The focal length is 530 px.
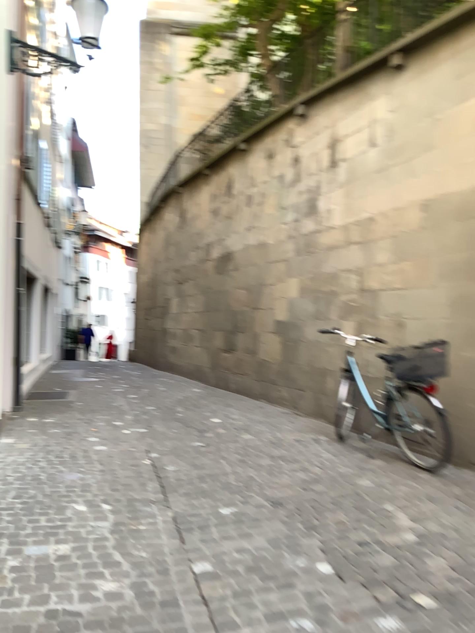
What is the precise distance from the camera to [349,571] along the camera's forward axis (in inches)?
105

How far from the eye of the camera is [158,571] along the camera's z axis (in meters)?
2.66

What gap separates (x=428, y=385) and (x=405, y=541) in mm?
1568

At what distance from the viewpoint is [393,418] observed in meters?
4.61

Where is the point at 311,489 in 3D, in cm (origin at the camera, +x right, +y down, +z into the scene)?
(56, 133, 388)

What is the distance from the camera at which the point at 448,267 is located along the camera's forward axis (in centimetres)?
459

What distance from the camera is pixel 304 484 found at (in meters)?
3.99

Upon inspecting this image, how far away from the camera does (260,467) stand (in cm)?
444

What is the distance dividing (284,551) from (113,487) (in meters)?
1.55

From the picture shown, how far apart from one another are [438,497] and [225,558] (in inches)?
68.4

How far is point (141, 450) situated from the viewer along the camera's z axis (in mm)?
4934

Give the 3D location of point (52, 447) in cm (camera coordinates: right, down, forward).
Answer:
(-167, 125, 477)

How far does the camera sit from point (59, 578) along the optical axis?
99.0 inches

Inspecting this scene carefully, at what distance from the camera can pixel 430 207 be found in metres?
4.81

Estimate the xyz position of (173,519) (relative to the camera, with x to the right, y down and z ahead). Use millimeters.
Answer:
(-404, 1338, 3350)

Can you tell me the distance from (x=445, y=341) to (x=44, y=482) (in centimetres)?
345
